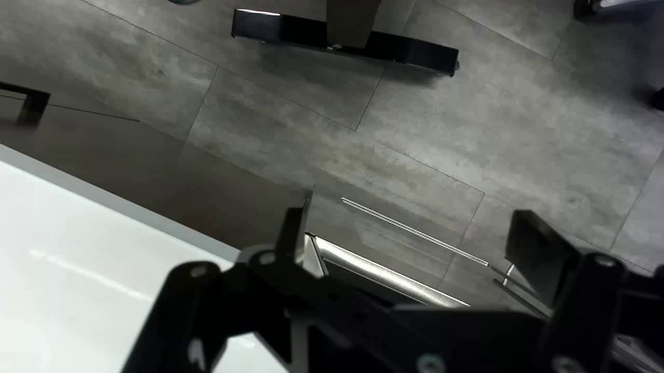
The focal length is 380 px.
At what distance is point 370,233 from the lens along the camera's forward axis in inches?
70.85

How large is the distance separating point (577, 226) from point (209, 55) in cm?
177.8

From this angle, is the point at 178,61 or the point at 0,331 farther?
the point at 178,61

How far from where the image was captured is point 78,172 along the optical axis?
14.56 inches

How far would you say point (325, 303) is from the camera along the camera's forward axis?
3.46 inches

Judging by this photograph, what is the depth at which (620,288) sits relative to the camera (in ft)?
0.322

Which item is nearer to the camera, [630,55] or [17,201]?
[17,201]

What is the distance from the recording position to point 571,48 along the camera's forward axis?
162.9 centimetres

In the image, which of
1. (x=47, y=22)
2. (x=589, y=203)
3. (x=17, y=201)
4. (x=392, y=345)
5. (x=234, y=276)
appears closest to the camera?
(x=392, y=345)

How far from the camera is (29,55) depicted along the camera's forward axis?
5.075 feet

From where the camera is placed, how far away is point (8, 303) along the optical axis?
330 mm

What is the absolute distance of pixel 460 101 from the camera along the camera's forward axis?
165.8cm

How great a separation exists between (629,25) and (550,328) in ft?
6.863

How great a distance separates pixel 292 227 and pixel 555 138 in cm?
184.0

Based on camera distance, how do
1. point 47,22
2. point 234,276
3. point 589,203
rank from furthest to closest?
1. point 589,203
2. point 47,22
3. point 234,276

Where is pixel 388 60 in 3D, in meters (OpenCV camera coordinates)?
(0.214, -0.500, 1.495)

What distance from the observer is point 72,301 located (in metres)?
0.331

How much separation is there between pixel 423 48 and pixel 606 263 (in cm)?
150.9

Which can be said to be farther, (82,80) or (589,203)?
(589,203)

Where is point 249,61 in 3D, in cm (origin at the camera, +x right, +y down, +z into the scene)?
(-35.5, -53.1, 159.8)

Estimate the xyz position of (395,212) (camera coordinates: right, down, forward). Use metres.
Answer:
(0.292, 0.115, 1.810)

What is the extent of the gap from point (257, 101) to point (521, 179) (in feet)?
3.980

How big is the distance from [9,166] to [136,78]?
1.416 meters
